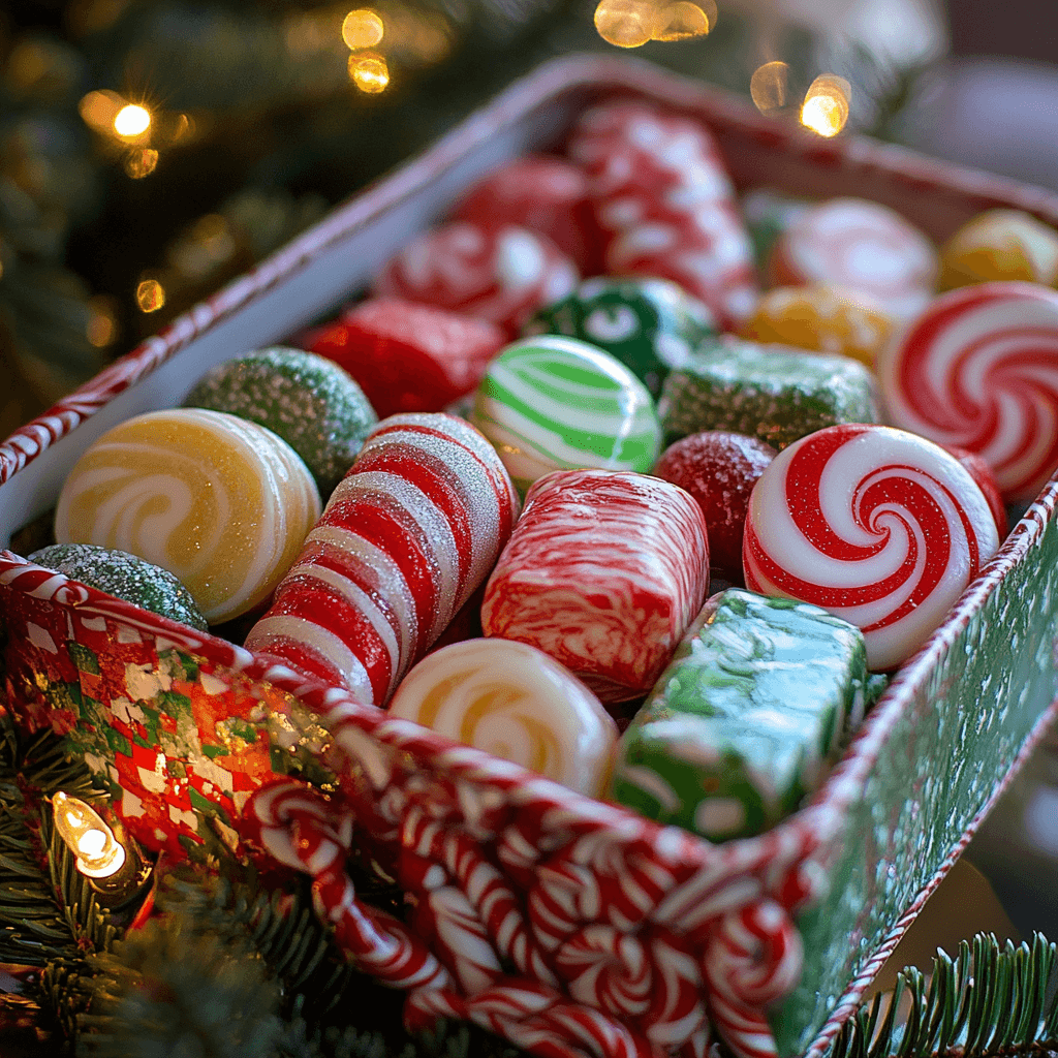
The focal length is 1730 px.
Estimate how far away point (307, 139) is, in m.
0.272
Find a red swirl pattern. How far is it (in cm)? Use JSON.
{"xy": [870, 532], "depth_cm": 17.6}
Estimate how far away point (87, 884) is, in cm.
16.6
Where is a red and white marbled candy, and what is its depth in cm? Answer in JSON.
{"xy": [392, 555], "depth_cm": 17.1}
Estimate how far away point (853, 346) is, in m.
0.222
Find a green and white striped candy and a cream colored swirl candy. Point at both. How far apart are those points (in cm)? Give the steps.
Green and white striped candy: pixel (564, 410), depth ≈ 19.1 cm
Cream colored swirl candy: pixel (194, 503), depth ≈ 18.0 cm
Gap in the image plane ≈ 4.0 cm
Depth gap = 19.1 - 18.0 = 1.1 cm
Total distance = √(gap in the image plane² + depth gap²) = √(4.0² + 1.1²) = 4.1 cm
